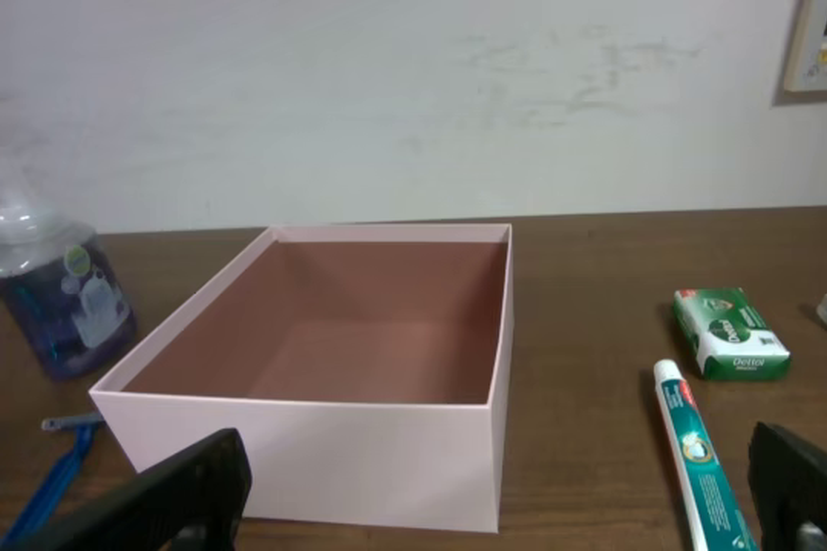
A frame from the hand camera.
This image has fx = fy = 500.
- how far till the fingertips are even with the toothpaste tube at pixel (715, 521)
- 10.0 cm
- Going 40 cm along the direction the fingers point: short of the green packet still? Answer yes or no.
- no
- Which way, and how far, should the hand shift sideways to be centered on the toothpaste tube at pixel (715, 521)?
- 11.3 cm to the right
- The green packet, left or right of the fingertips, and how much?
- 17.4 cm to the right
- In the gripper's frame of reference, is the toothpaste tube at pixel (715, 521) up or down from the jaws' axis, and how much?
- 14.2 cm down
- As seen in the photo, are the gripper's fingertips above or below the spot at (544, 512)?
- above
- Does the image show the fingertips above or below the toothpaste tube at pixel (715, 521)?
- above
